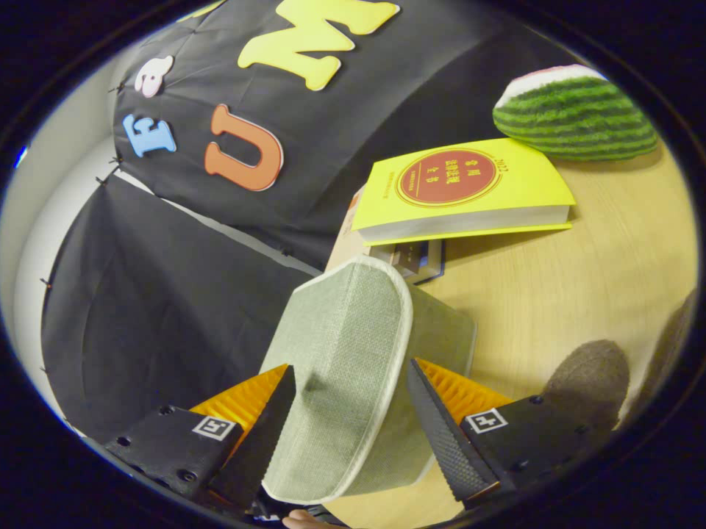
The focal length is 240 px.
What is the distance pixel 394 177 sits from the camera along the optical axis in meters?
0.324

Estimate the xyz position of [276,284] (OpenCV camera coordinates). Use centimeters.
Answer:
(-33.2, 10.0, 98.7)

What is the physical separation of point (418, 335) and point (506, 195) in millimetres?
191

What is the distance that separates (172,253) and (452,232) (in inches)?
44.75

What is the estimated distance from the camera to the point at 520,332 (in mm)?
186

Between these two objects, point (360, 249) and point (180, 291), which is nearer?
point (360, 249)

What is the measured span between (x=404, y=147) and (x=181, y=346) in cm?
120.0

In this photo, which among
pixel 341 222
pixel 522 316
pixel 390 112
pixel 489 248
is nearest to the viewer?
pixel 522 316

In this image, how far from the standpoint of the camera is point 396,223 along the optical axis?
27.0 centimetres

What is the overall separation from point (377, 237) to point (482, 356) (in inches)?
8.20

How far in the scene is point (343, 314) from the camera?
15.1 centimetres

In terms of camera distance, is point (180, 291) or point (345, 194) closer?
point (345, 194)

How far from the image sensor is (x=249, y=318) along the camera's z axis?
3.046ft

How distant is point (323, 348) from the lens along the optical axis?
145mm

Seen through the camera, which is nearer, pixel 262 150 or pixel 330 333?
pixel 330 333

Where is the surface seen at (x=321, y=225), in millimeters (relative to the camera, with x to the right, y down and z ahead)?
(-108, -154, 794)

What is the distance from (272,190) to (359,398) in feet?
2.497

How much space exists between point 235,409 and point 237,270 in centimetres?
98.7

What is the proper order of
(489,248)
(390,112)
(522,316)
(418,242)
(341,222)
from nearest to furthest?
(522,316) → (489,248) → (418,242) → (390,112) → (341,222)

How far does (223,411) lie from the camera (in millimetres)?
71

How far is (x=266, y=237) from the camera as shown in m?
0.962

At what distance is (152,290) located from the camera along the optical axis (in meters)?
0.801

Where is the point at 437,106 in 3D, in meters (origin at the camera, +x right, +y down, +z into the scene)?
(0.178, -0.375, 0.357)
